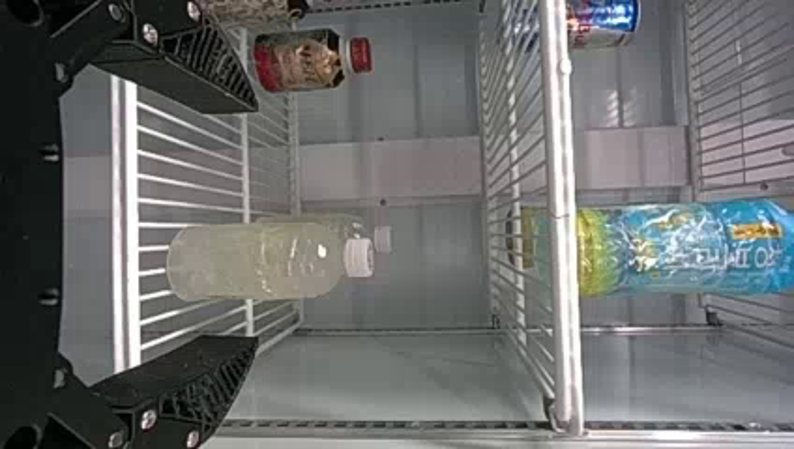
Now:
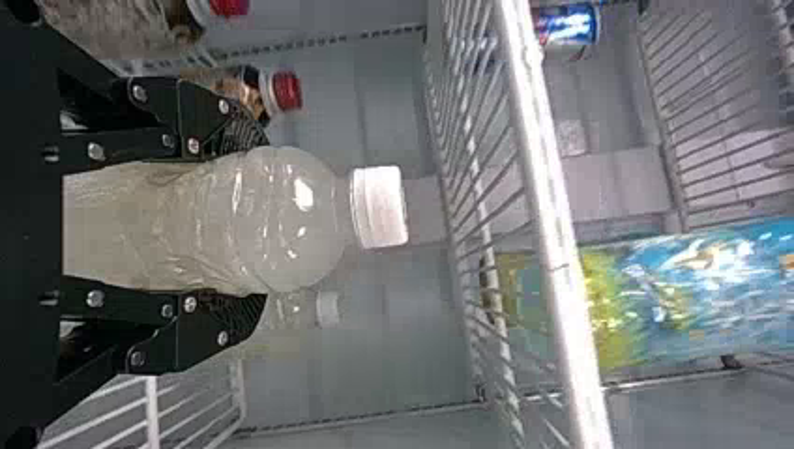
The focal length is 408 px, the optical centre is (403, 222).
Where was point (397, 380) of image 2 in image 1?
[428, 305]
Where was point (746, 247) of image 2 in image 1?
[705, 218]
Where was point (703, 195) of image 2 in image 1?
[718, 175]
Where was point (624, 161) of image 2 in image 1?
[650, 137]
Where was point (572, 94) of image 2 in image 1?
[612, 69]
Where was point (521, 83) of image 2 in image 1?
[553, 88]
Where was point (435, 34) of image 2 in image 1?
[492, 9]
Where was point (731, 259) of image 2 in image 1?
[692, 225]
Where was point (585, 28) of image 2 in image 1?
[626, 19]
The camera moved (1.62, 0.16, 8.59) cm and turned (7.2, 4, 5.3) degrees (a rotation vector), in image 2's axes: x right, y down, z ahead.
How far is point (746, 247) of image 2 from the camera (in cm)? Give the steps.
Same point in image 1: (705, 218)
Lens distortion: small
Without the rotation = (705, 218) rotated by (-7.2, -4, -5.3) degrees = (664, 243)
Disparity in x = 664 - 746 = -82 px
Pixels from centre = 664 - 403 = 261 px
Depth = (focal length * move right - pixels from centre * move ahead) / disparity = (408 * 1.62 - 261 * 8.59) / (-82) = (660.96 - 2241.99) / (-82) = -1581.03 / (-82) = 19.3 cm
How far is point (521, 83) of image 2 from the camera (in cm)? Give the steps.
Same point in image 1: (553, 88)
Lens distortion: small
Without the rotation = (553, 88) rotated by (-7.2, -4, -5.3) degrees = (507, 134)
Disparity in y = 134 - 83 = 51 px
Pixels from centre = 134 - 222 = -88 px
Depth = (focal length * move down - pixels from centre * move ahead) / disparity = (408 * 0.16 - (-88) * 8.59) / 51 = (65.28 - (-755.92)) / 51 = 821.2 / 51 = 16.1 cm
